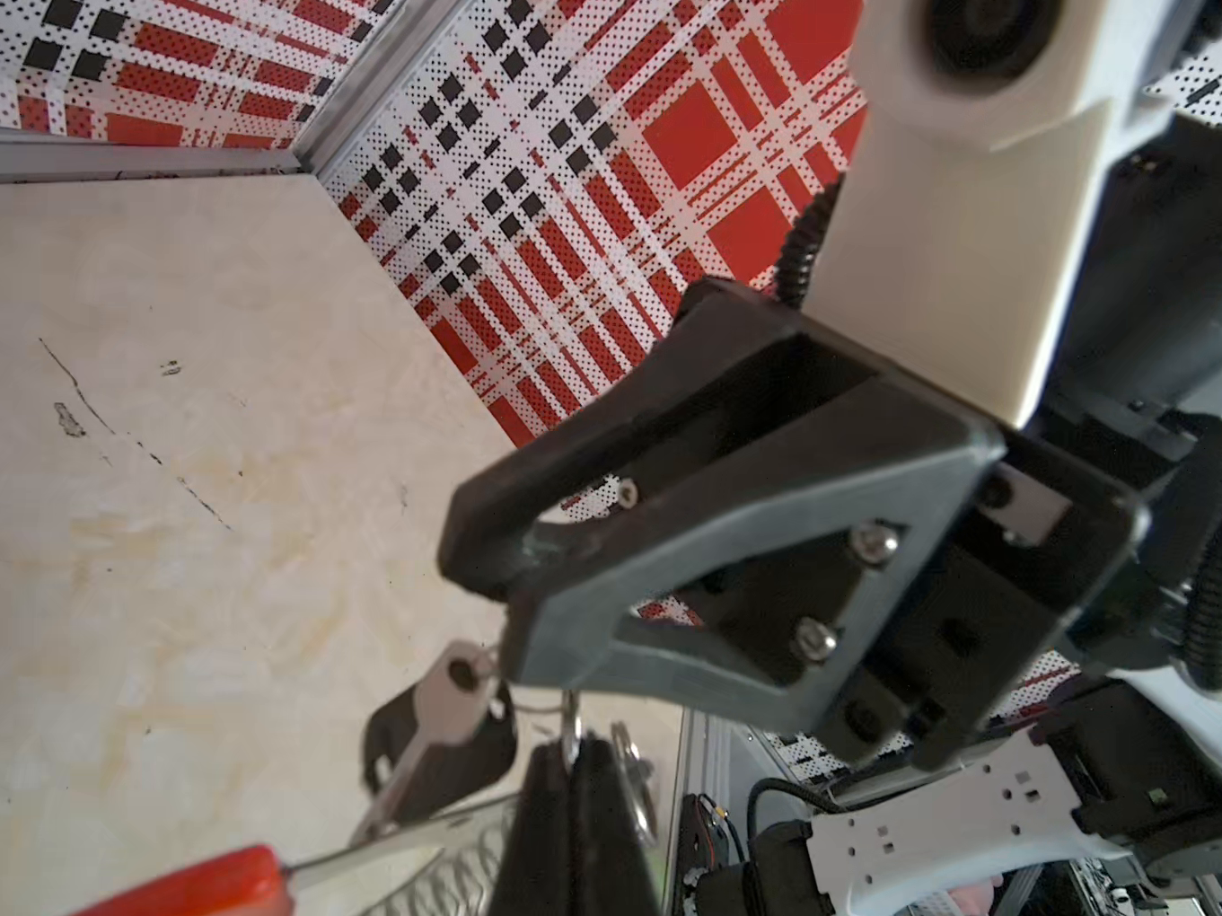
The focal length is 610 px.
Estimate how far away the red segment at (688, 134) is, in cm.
58.3
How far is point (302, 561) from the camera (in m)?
0.413
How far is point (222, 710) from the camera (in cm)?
33.0
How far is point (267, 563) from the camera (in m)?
0.393
